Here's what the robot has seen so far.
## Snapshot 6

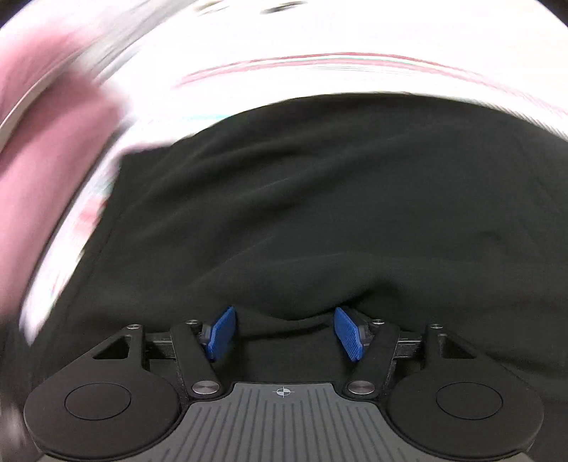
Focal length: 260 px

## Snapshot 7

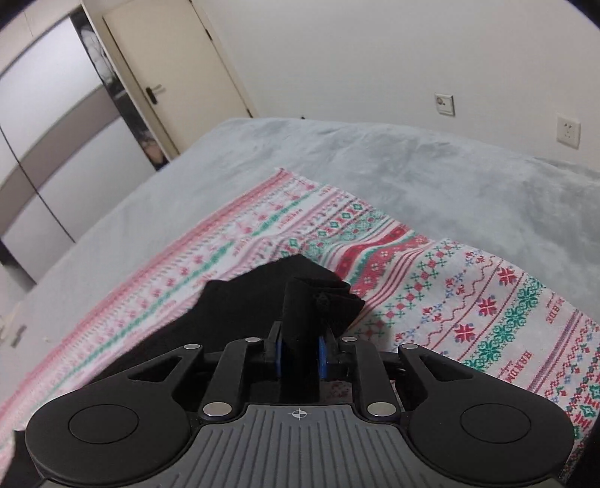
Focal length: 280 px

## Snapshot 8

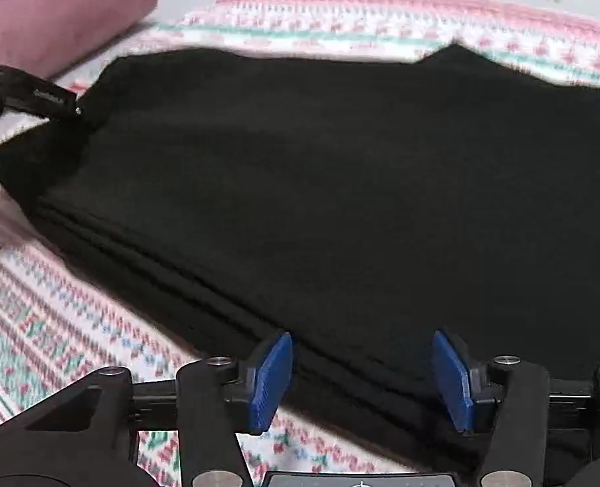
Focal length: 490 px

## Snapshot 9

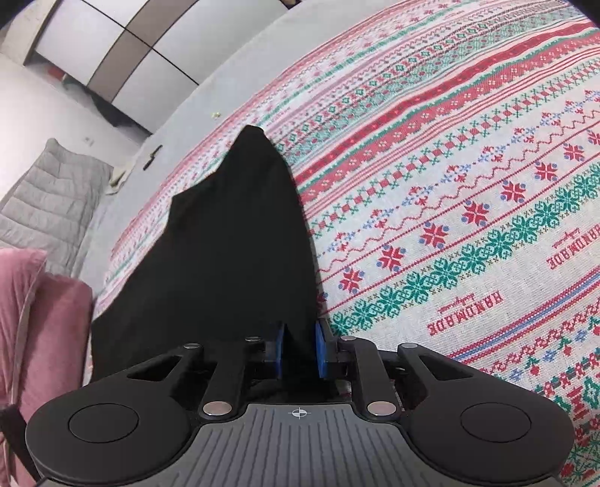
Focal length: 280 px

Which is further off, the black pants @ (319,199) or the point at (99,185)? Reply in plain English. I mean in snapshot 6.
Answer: Of the black pants @ (319,199) and the point at (99,185), the camera is farther from the point at (99,185).
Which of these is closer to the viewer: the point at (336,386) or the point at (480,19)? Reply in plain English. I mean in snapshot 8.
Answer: Looking at the point at (336,386) and the point at (480,19), what sits nearer the lens is the point at (336,386).
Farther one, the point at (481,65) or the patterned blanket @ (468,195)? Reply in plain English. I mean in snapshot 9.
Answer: Between the point at (481,65) and the patterned blanket @ (468,195), the one lying at greater depth is the point at (481,65).
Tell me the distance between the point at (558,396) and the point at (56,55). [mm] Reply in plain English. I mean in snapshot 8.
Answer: Taking depth into account, the point at (558,396) and the point at (56,55) are 666mm apart.
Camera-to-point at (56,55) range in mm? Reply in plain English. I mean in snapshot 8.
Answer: The depth of the point at (56,55) is 565mm.
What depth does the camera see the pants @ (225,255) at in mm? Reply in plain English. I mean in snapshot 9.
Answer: Measured from the camera, the pants @ (225,255) are 246mm away.
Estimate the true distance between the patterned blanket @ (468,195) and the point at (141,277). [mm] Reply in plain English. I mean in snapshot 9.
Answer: The 3D distance between the patterned blanket @ (468,195) and the point at (141,277) comes to 396mm.
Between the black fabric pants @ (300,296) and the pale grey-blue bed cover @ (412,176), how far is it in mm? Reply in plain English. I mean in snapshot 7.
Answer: Straight-line distance, the pale grey-blue bed cover @ (412,176) to the black fabric pants @ (300,296): 272mm.
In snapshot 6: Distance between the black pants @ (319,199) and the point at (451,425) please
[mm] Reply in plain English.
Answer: Taking depth into account, the black pants @ (319,199) and the point at (451,425) are 136mm apart.
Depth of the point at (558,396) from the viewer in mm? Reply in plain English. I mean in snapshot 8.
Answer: From the lens, the point at (558,396) is about 84mm away.
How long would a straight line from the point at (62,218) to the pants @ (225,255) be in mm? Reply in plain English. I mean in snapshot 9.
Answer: The pants @ (225,255) lie at a distance from the point at (62,218) of about 1419mm.
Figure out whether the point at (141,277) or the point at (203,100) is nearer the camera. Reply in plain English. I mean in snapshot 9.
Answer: When the point at (203,100) and the point at (141,277) are compared by distance to the camera, the closer is the point at (141,277).
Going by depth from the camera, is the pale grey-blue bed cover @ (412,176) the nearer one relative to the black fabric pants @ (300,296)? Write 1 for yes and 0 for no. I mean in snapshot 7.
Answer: 0
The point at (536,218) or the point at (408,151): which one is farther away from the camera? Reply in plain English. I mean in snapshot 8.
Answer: Depth comparison of the point at (536,218) and the point at (408,151): the farther is the point at (408,151).
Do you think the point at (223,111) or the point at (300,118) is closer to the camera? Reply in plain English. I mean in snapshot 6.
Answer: Of the point at (300,118) and the point at (223,111), the one nearer the lens is the point at (300,118).
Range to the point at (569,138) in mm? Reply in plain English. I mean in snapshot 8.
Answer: The estimated depth of the point at (569,138) from the camera is 272mm.
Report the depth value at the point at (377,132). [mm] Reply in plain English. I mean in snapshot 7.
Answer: The distance from the camera to the point at (377,132) comes out to 444mm.
